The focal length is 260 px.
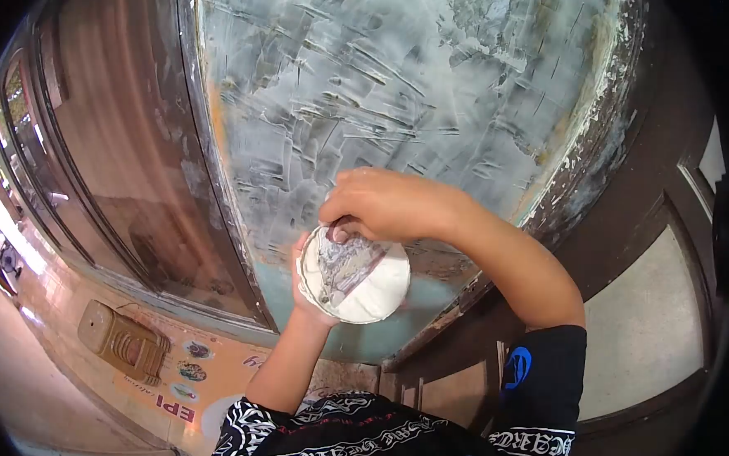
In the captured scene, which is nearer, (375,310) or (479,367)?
(375,310)

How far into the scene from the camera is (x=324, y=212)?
0.26 m

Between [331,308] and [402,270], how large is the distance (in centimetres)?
11.3

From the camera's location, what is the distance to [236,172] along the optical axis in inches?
16.04

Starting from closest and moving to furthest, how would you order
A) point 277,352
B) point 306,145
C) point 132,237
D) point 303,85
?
point 303,85
point 277,352
point 306,145
point 132,237

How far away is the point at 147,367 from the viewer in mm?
929

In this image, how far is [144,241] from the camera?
1.14 metres

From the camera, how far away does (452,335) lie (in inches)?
31.92

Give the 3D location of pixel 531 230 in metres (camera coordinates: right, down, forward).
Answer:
(0.315, 0.001, 0.403)

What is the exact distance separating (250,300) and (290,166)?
2.171 ft

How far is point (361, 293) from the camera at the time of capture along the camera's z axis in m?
0.33

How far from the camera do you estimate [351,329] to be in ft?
3.21

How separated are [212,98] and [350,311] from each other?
0.37m

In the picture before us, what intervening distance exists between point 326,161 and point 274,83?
0.481 feet

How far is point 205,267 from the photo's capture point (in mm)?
1496

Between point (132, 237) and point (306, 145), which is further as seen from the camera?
point (132, 237)

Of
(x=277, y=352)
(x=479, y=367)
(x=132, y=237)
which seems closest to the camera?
(x=277, y=352)

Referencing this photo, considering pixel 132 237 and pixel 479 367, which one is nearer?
pixel 479 367

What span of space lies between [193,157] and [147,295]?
4.304 feet

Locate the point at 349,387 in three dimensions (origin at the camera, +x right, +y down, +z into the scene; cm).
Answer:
(-7.0, 94.3, 129.2)

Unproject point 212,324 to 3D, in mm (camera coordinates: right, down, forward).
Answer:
(-942, 605, 1300)

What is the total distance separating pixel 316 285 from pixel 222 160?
10.92 inches

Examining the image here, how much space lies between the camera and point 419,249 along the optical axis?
1.737 feet
